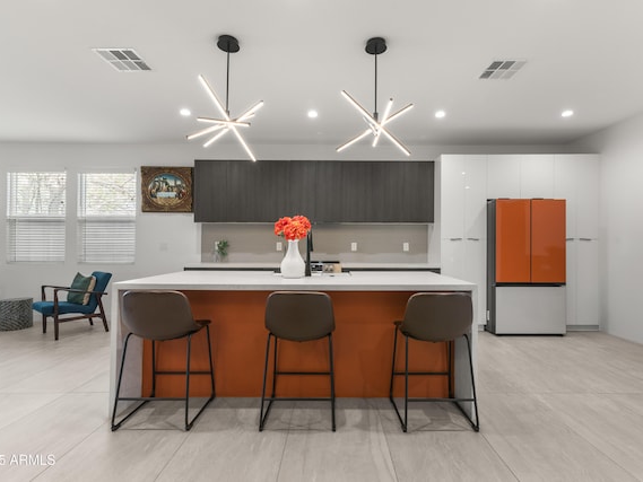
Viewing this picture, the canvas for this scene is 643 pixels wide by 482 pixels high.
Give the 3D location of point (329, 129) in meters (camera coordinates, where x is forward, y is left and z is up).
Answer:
(5.19, -0.12, 1.58)

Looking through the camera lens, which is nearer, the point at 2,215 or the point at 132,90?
the point at 132,90

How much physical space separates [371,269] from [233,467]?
11.7 ft

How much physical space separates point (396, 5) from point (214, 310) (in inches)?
101

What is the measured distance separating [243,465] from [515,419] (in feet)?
6.01

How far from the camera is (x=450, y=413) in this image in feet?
8.61

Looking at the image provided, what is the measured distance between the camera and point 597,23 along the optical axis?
2.61 metres

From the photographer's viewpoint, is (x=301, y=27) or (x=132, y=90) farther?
(x=132, y=90)

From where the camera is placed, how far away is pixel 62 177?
241 inches

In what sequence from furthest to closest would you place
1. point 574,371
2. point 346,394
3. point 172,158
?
point 172,158, point 574,371, point 346,394

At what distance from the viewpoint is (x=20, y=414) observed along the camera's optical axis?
2.68 m

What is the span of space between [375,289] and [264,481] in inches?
50.7

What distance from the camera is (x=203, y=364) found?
2886 millimetres

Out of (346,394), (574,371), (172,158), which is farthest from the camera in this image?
(172,158)

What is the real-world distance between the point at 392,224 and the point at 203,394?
3.85m

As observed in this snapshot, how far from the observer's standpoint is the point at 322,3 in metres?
2.49

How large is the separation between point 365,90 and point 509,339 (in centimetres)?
362

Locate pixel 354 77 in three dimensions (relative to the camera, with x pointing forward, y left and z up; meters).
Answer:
(3.55, -0.32, 1.58)

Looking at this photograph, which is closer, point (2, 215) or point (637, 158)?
point (637, 158)

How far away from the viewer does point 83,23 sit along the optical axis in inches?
110

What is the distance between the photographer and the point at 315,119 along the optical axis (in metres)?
4.76

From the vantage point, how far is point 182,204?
5.97m

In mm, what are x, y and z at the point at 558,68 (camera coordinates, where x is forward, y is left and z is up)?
(3309, -2187, 1591)
